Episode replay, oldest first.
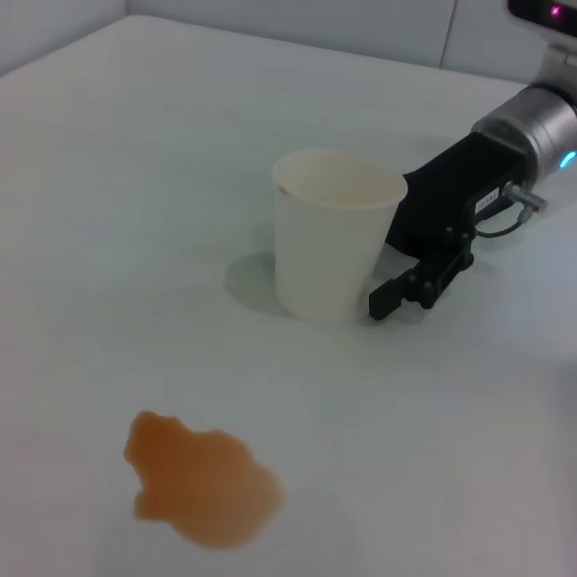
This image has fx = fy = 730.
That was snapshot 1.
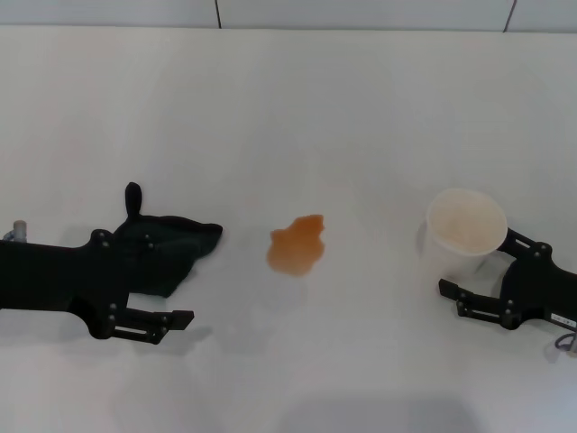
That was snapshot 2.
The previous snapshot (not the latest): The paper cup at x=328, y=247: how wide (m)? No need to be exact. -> The width of the paper cup at x=328, y=247 is 0.06 m.
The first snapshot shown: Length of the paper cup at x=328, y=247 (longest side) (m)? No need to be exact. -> Judging from the image, the paper cup at x=328, y=247 is about 0.10 m long.
